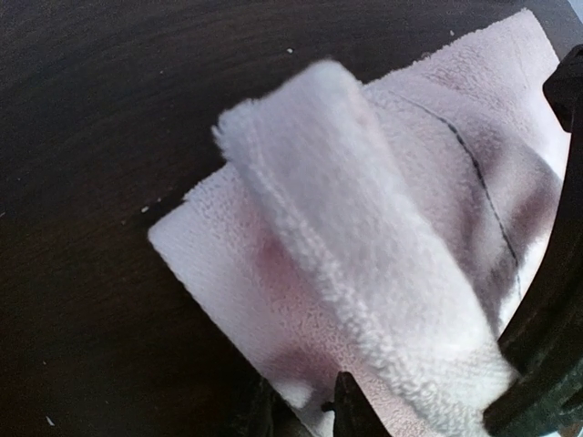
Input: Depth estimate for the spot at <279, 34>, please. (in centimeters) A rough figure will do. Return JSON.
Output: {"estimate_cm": 11}
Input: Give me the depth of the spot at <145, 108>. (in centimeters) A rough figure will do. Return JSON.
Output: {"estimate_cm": 9}
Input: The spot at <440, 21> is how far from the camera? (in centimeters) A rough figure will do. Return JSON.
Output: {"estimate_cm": 14}
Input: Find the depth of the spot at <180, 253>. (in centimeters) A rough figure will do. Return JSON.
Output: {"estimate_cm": 9}
